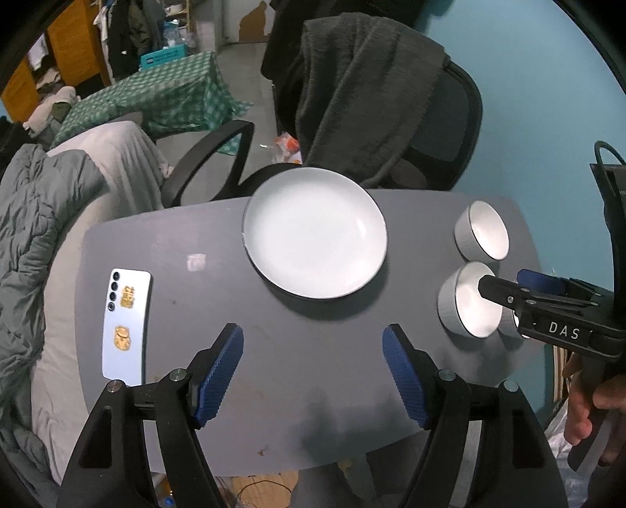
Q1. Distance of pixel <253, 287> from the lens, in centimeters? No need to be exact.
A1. It's roughly 27 cm from the lens.

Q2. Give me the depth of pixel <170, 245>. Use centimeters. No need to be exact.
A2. Looks like 27 cm.

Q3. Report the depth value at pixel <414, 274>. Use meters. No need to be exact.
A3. 0.31 m from the camera.

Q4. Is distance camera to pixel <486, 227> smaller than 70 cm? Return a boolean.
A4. True

